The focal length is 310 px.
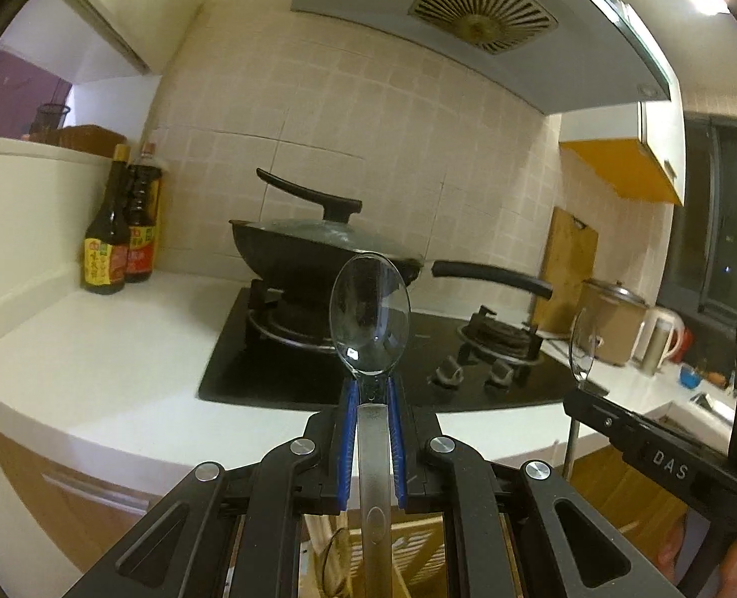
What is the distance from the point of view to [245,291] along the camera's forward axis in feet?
2.063

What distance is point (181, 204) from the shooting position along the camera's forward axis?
63.5 centimetres

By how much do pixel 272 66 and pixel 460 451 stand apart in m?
0.862

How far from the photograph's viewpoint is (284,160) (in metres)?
0.682

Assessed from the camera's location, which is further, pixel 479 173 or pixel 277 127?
pixel 479 173

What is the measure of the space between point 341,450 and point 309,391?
0.867ft

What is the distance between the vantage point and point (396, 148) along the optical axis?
2.447 feet

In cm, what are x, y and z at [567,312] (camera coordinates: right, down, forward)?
(77.1, 4.5, 102.1)

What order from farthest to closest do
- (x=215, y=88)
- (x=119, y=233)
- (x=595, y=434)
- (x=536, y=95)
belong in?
(x=536, y=95) → (x=215, y=88) → (x=119, y=233) → (x=595, y=434)

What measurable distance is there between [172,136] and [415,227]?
0.696m

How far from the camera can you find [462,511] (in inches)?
2.11

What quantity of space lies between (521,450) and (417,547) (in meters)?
0.198

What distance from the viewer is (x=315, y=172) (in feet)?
2.333

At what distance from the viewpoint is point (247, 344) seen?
39.6 centimetres

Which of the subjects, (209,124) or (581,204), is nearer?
(209,124)

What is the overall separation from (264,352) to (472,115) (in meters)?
0.854

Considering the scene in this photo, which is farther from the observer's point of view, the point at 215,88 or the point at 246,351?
the point at 215,88

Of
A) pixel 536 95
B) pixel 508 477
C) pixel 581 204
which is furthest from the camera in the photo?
pixel 581 204

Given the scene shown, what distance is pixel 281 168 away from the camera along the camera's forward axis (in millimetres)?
686

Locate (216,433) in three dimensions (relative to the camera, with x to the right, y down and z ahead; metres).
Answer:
(-0.132, 0.115, 0.225)

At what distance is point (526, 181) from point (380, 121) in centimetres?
52.1

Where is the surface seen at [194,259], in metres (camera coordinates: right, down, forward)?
(-0.435, -0.103, 0.681)

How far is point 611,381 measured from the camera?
0.599 m
